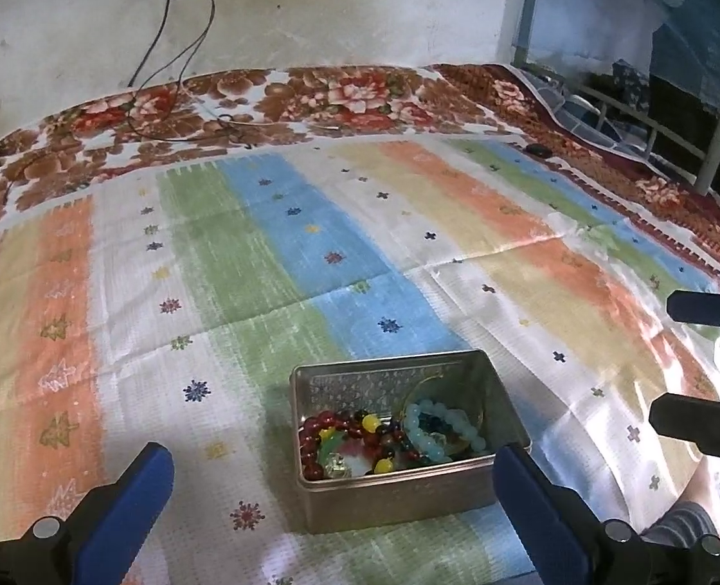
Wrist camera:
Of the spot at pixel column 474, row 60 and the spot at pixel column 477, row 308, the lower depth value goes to the spot at pixel column 477, row 308.
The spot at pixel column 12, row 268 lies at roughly 39.6 cm from the camera.
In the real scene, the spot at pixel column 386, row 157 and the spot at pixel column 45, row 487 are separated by 73.2 cm, point to point.
